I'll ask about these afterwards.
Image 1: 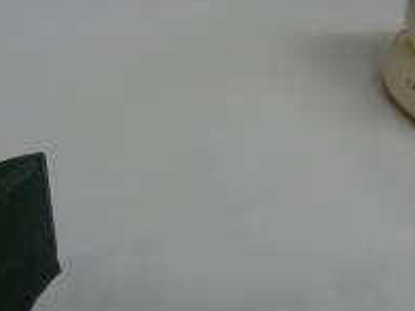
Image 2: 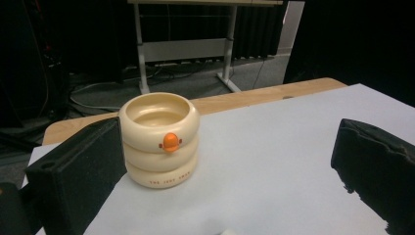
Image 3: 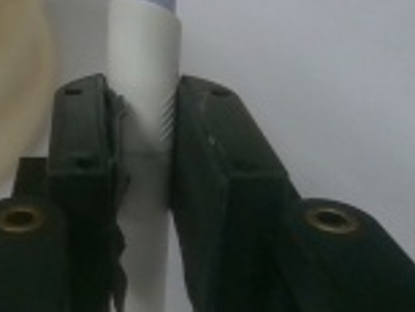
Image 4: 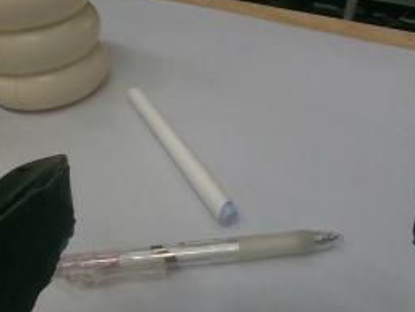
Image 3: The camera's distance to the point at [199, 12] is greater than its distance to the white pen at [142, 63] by 0.138 meters.
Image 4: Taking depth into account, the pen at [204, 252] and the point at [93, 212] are 0.073 meters apart.
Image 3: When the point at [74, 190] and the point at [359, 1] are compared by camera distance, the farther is the point at [359, 1].
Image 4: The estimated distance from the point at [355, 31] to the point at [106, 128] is 0.331 meters.
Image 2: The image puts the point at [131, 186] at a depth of 0.284 meters.
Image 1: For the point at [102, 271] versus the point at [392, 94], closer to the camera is the point at [102, 271].
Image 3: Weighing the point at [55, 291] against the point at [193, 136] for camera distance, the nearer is the point at [55, 291].
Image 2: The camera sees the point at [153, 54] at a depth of 1.645 meters.
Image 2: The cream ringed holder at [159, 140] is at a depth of 0.231 meters.
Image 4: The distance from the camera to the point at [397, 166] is 0.226 meters.
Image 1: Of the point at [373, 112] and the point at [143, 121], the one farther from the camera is the point at [373, 112].
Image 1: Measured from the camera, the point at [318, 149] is 0.225 meters away.
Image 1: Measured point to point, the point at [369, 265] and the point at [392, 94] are 0.120 meters apart.
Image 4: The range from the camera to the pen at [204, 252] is 0.173 meters.
